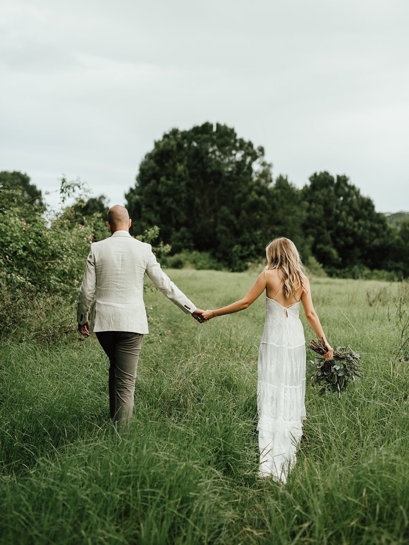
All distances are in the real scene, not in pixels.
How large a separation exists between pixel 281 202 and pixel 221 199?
18.4ft

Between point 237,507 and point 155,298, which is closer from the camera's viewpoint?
point 237,507

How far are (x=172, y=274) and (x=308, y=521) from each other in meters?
19.7

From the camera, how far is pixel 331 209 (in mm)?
41438

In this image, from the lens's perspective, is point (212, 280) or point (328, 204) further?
point (328, 204)

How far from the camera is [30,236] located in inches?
259

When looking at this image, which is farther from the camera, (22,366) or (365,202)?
(365,202)

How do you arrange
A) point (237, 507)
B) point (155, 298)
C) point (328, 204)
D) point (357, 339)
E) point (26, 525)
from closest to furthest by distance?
point (26, 525), point (237, 507), point (357, 339), point (155, 298), point (328, 204)

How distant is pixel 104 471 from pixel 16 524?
0.55 meters

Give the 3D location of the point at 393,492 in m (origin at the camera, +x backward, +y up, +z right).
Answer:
(-2.59, -1.34, 1.14)

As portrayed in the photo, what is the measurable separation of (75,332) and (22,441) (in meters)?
3.09

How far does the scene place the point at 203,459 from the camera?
9.96 feet

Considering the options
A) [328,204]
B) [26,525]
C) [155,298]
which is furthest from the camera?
[328,204]

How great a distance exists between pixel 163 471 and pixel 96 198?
143 ft

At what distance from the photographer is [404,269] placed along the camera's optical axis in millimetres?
37750

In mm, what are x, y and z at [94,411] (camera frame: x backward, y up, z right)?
(-4219, -1372, -1085)

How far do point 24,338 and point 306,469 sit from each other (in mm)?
4660

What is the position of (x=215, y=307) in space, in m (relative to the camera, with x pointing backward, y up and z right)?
(-11.30, -0.93, 0.28)

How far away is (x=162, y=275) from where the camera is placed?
13.4 ft

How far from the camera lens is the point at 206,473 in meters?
3.05

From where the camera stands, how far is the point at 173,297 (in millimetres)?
4230

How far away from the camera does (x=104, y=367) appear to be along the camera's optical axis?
5375 millimetres

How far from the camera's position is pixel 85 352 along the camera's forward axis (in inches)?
236
